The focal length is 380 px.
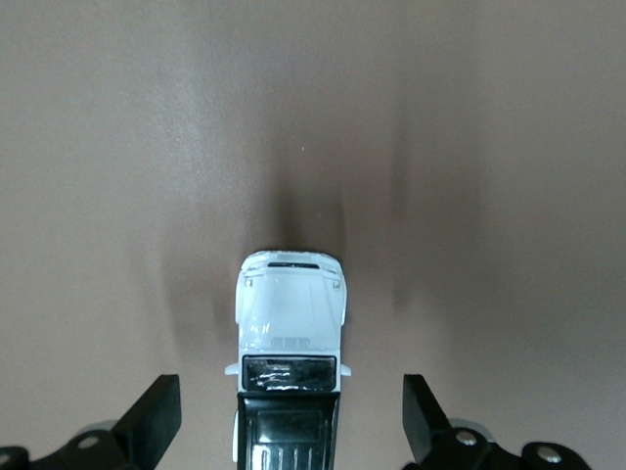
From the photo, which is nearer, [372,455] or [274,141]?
[274,141]

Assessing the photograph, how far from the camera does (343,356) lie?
207mm

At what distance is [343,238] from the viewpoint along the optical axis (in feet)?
0.630

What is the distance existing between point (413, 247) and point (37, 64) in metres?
0.192

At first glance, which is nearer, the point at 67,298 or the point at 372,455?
the point at 67,298

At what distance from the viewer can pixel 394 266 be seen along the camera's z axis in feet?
0.649

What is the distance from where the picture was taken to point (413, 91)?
178mm

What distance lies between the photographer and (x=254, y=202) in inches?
7.26

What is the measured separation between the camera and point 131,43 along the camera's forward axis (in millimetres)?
164

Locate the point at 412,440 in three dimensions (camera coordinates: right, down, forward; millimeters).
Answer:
(34, 71, 134)

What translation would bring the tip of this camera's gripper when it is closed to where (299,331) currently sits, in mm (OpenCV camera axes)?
(3, -22, 1)

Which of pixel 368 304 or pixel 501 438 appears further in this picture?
pixel 501 438

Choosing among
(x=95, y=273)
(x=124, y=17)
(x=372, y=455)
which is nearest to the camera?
(x=124, y=17)

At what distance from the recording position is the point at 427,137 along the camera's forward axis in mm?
184

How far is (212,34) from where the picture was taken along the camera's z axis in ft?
0.545

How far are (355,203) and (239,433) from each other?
0.117 metres

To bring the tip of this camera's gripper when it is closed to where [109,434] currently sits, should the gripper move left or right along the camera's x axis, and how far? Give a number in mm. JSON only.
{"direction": "left", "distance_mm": 50}

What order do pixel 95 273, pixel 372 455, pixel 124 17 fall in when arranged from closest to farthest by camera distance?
pixel 124 17 → pixel 95 273 → pixel 372 455

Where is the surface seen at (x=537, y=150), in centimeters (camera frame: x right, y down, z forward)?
(11.1, -4.5, 18.9)

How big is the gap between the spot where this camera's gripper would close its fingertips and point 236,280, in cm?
5.9

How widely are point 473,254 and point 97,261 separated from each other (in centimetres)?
19.1

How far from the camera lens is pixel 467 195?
19.2 centimetres

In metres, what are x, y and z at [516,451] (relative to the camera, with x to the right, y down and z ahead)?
(0.124, 0.131, 0.231)

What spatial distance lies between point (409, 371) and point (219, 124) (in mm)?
165

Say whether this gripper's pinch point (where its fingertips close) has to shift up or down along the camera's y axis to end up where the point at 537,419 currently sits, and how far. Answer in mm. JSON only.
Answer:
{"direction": "down", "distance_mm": 47}

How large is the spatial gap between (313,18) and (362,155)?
0.064m

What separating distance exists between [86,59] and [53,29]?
0.016 metres
